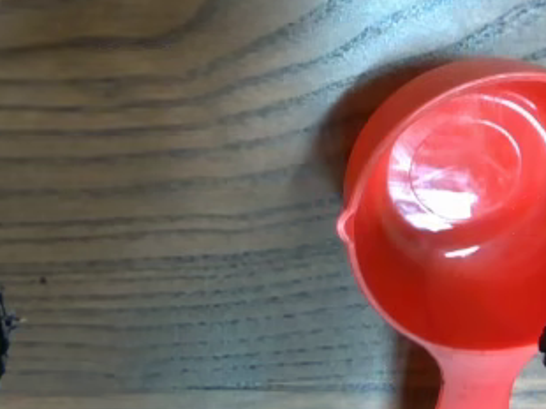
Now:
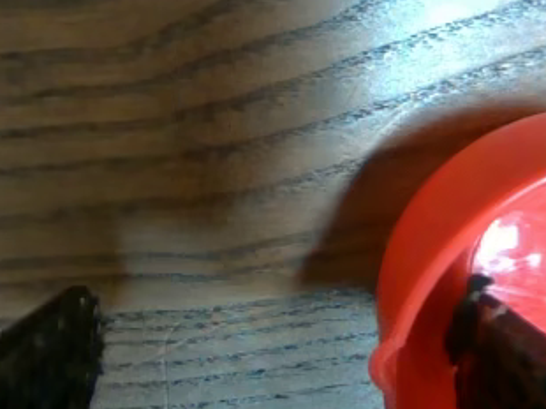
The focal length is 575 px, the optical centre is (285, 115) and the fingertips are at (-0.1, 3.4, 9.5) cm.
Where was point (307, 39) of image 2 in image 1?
[309, 70]
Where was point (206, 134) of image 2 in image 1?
[239, 133]
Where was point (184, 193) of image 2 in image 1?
[223, 172]
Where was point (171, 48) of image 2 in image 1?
[216, 75]
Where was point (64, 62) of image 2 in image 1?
[142, 84]
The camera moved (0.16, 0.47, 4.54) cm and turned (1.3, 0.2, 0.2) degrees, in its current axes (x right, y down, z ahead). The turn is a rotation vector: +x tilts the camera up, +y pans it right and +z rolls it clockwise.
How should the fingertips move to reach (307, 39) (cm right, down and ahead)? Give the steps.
In image 1: (309, 70)
Lens distortion: small
With the camera's turn undone = (309, 70) rotated by (-1.3, -0.2, -0.2) degrees = (307, 83)
Shift in y = 83 − 39 = 44 px
Pixels from centre = 83 − 115 = -32 px
Depth = (focal length × move down − pixels from centre × move ahead) ÷ shift = (575 × 0.47 − (-32) × 4.54) ÷ 44 = (270.25 − (-145.28)) ÷ 44 = 415.53 ÷ 44 = 9.4 cm
Right of the camera = (x − centre x) × depth ÷ focal length = (307 − 285) × 9.4 ÷ 575 = 0.4 cm
Down from the camera = (y − centre y) × depth ÷ focal length = (39 − 115) × 9.4 ÷ 575 = -1.2 cm
From the fingertips = (right, down, depth) − fingertips = (0.4, -1.2, 9.4) − (-0.1, 3.4, 9.5) = (0.5, -4.6, -0.1) cm
Would closing now pinch that exact spot? no
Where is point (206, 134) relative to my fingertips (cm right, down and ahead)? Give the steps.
In image 1: (239, 133)
Lens distortion: small
With the camera's turn undone = (239, 133) rotated by (-1.3, -0.2, -0.2) degrees = (237, 146)
Shift in x = 237 − 206 = 31 px
Pixels from centre = 237 − 285 = -48 px
Depth = (focal length × move right − pixels from centre × move ahead) ÷ shift = (575 × 0.16 − (-48) × 4.54) ÷ 31 = (92 − (-217.92)) ÷ 31 = 309.92 ÷ 31 = 10.0 cm
Right of the camera = (x − centre x) × depth ÷ focal length = (206 − 285) × 10.0 ÷ 575 = -1.4 cm
Down from the camera = (y − centre y) × depth ÷ focal length = (134 − 115) × 10.0 ÷ 575 = 0.3 cm
From the fingertips = (right, down, depth) − fingertips = (-1.4, 0.3, 10.0) − (-0.1, 3.4, 9.5) = (-1.3, -3.1, 0.5) cm
Would closing now pinch that exact spot? no
